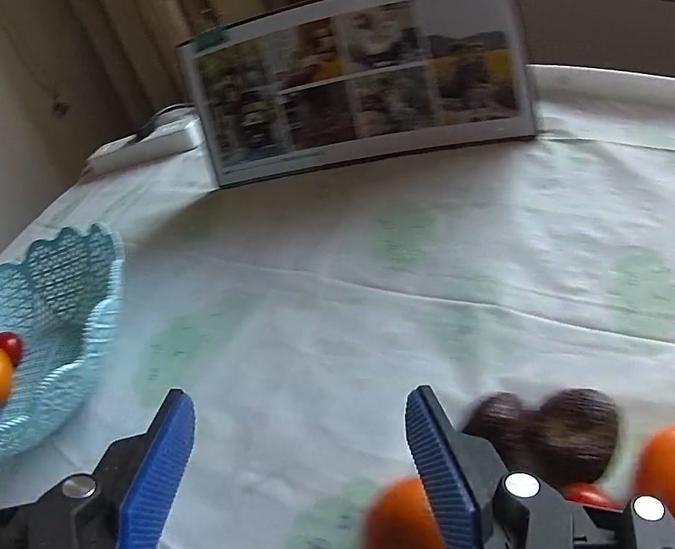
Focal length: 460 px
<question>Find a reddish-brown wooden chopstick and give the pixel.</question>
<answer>reddish-brown wooden chopstick not found</answer>
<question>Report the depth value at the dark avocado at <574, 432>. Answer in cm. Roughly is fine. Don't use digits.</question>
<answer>fourteen centimetres</answer>
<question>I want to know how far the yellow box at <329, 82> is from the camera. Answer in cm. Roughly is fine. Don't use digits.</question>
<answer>yellow box not visible</answer>
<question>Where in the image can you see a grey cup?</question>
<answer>not found</answer>
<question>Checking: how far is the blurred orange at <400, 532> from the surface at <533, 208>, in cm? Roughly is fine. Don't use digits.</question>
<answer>twenty-two centimetres</answer>
